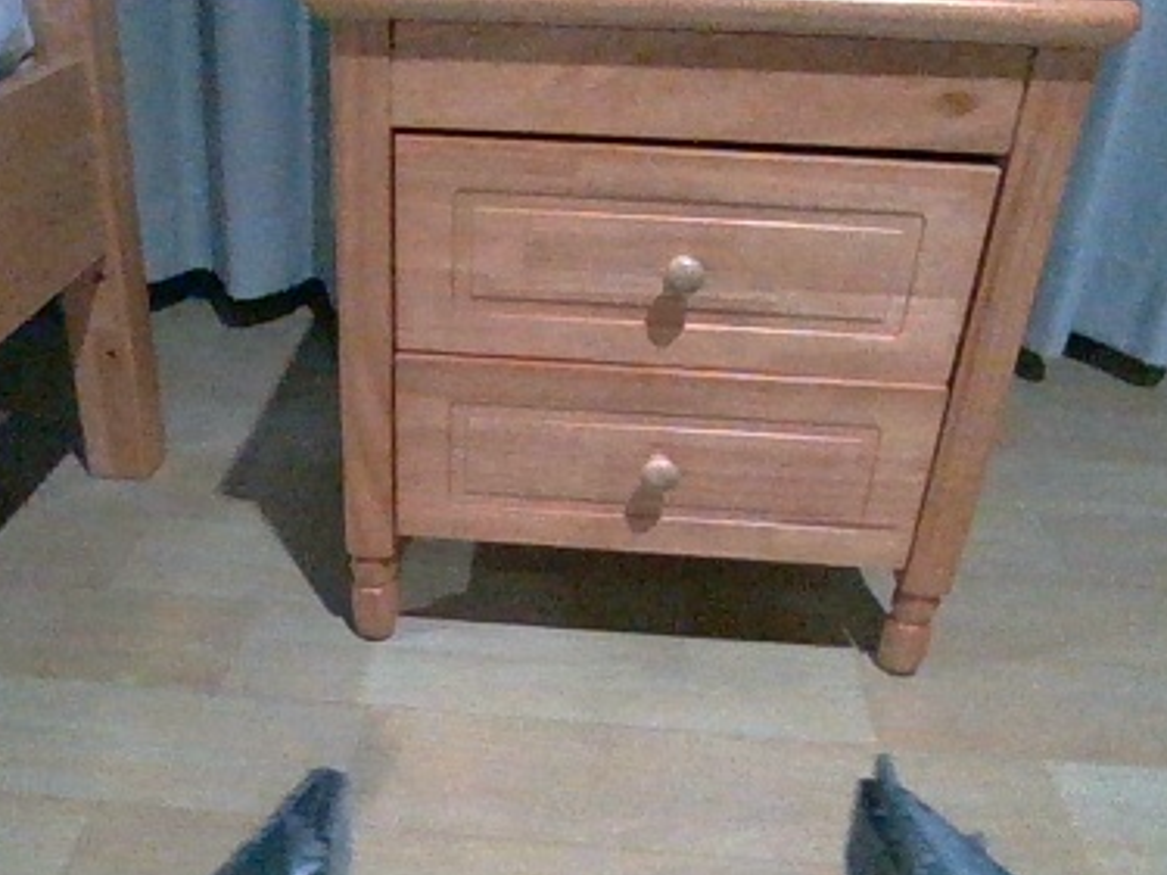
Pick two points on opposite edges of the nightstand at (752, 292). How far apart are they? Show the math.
Actual size ≈ 43.8 cm
Edge pixels: (340, 265), (1027, 310)
Apparent size = sqrt((1027 - 340)^2 + (310 - 265)^2) = 688 px
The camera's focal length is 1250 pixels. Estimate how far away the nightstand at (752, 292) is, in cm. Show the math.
Distance = focal length * actual size / apparent size = 1250 * 43.8 / 688 = 79.6 cm
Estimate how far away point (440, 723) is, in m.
0.89
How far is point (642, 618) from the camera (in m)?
1.00
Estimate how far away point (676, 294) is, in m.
0.81
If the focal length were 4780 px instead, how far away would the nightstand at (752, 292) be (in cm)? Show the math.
Distance = focal length * actual size / apparent size = 4780 * 43.8 / 688 = 304.3 cm
